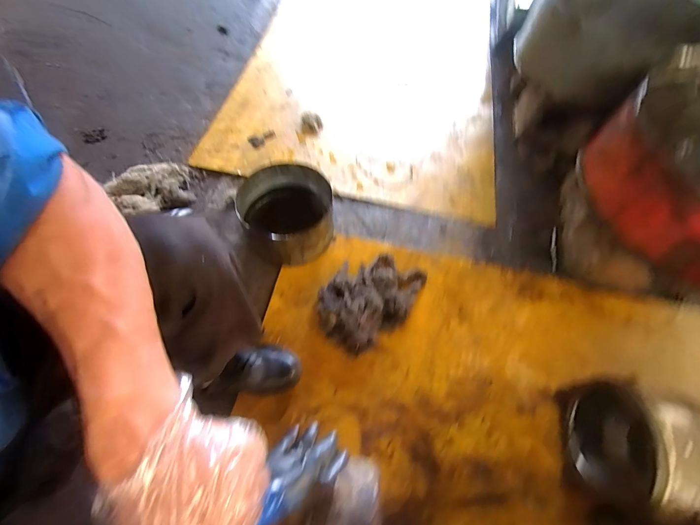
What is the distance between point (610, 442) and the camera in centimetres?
61.8

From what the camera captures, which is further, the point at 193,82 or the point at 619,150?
the point at 193,82

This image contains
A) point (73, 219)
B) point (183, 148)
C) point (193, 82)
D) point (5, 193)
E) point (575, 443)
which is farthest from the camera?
point (193, 82)

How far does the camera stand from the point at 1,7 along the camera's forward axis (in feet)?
3.312

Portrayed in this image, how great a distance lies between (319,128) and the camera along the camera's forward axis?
1058mm

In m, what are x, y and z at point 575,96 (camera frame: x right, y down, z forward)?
(0.698, -0.515, 0.951)

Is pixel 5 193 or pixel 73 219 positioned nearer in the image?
pixel 5 193

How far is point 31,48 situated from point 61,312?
1.364m

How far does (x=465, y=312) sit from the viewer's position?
812 millimetres

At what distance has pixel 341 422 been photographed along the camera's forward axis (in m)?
0.692

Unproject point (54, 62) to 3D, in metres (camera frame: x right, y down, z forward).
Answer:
(-0.973, -0.659, 1.013)

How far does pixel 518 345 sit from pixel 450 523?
1.400 feet

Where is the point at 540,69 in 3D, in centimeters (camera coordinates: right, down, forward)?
(63.5, -64.5, 102.5)

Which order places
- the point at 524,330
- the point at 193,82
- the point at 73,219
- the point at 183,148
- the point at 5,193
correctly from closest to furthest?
1. the point at 5,193
2. the point at 73,219
3. the point at 524,330
4. the point at 183,148
5. the point at 193,82

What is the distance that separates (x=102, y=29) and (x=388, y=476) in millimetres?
1694

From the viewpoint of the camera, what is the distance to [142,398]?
0.221 meters

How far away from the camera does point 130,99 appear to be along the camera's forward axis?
107.8 centimetres

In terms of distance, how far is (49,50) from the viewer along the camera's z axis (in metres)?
1.020

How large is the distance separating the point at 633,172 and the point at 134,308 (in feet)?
2.991

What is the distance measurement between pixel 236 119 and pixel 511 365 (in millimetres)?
1116

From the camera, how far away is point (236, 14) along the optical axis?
124.6 centimetres

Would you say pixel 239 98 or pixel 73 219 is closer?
pixel 73 219

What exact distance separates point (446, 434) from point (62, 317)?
2.407 ft
